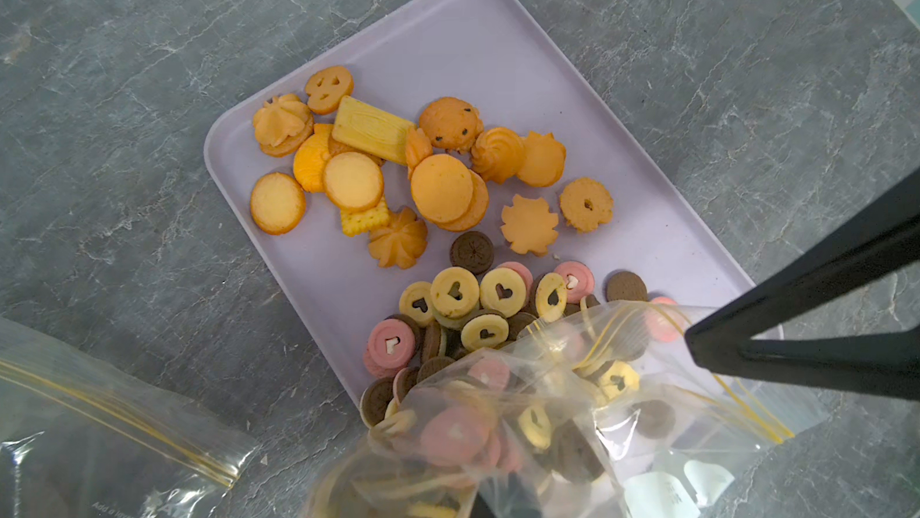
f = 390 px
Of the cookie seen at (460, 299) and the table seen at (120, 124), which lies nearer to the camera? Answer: The nearer one is the cookie.
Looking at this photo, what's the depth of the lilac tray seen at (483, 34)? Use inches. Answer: Looks like 12.9in.
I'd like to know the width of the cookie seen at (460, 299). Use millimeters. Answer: Best guess: 32mm.
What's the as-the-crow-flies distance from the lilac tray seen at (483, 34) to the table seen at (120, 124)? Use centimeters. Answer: Roughly 28.8cm.
